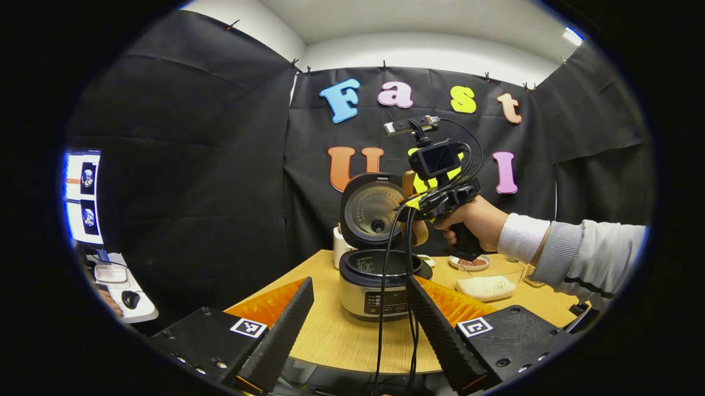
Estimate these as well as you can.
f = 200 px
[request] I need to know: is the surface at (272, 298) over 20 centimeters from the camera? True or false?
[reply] False.
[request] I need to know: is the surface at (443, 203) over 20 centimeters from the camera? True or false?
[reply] True.
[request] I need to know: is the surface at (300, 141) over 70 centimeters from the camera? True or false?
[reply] True.
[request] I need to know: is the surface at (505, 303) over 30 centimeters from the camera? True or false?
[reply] True.
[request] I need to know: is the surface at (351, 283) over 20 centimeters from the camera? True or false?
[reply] True.
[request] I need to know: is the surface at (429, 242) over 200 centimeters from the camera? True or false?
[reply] False.
